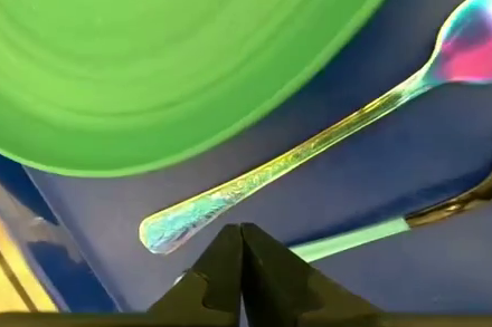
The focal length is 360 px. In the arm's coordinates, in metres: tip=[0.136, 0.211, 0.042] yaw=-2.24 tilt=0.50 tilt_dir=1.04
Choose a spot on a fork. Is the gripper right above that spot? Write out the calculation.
Fork: at (311, 152)
Going straight down, the gripper lands at: (284, 179)
Gap right in the image ≈ 0.009 m
Gap up in the image ≈ 0.013 m
Image right, in the arm's axes = (cos(yaw), sin(yaw)) = (cos(-2.24), sin(-2.24)) = (-0.620, -0.784)
Image up, in the arm's axes = (-sin(yaw), cos(yaw)) = (0.784, -0.620)
Move = gap right * image right + gap up * image up = 0.009 * (-0.620, -0.784) + 0.013 * (0.784, -0.620) = (0.005, -0.015) m
Goal = tip + move = (0.136, 0.211) + (0.005, -0.015) = (0.141, 0.196) m
Length of the move = sqrt(0.005^2 + (-0.015)^2) = 0.016 m
Lined up (within 0.02 m)? 0.016 < 0.02, so yes
